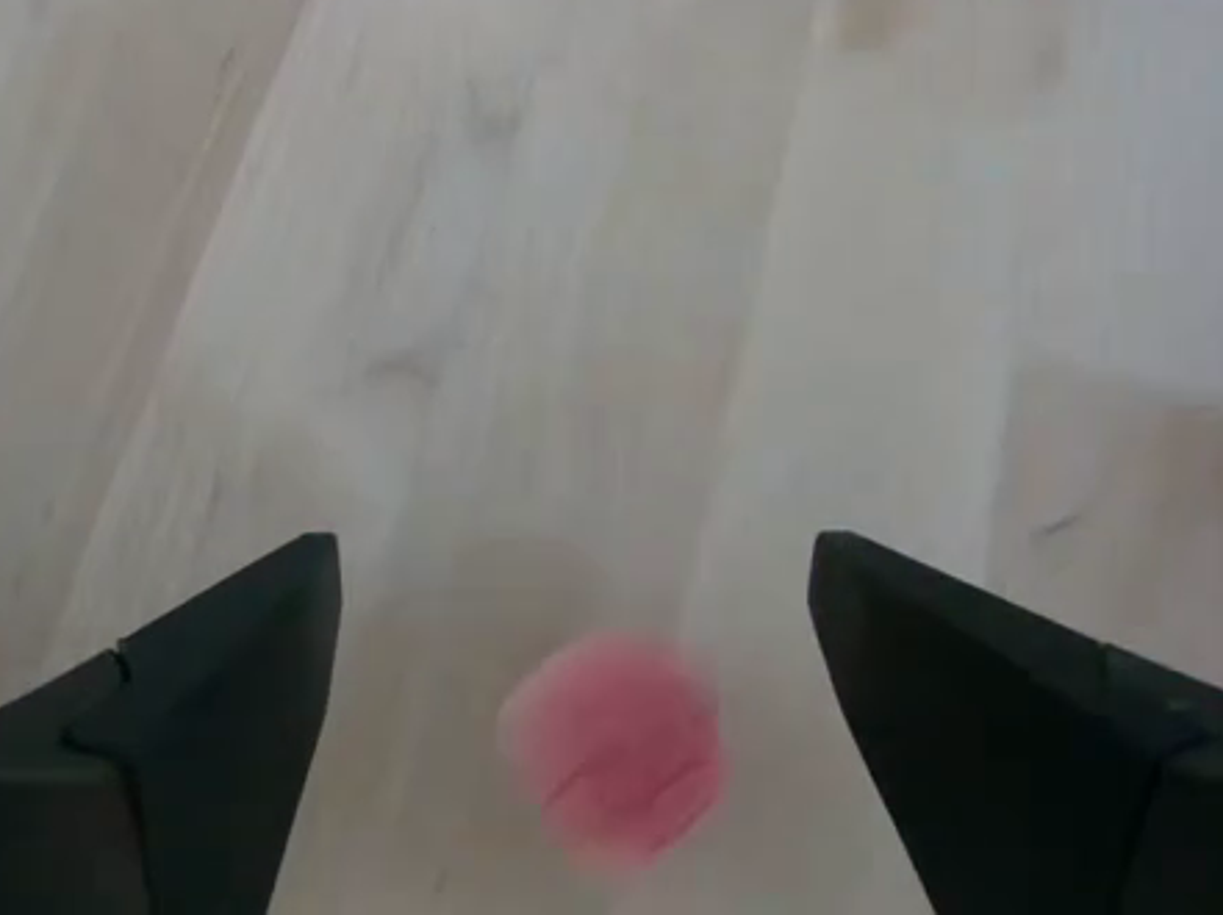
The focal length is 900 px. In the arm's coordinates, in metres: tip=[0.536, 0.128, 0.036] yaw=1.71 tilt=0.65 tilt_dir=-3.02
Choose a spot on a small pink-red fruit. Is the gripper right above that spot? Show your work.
Small pink-red fruit: pixel (614, 747)
Going straight down, the gripper lands at: (565, 608)
Offset right in the picture ≈ 0.005 m
Offset up in the picture ≈ -0.020 m
Picture right, in the arm's axes = (cos(yaw), sin(yaw)) = (cos(1.71), sin(1.71)) = (-0.139, 0.990)
Picture up, in the arm's axes = (-sin(yaw), cos(yaw)) = (-0.990, -0.139)
Move = offset right * picture right + offset up * picture up = 0.005 * (-0.139, 0.990) + (-0.020) * (-0.990, -0.139) = (0.019, 0.008) m
New position = tip + move = (0.536, 0.128) + (0.019, 0.008) = (0.555, 0.136) m
Length of the move = sqrt(0.019^2 + 0.008^2) = 0.021 m
Lined up (within 0.02 m)? 0.021 >= 0.02, so no
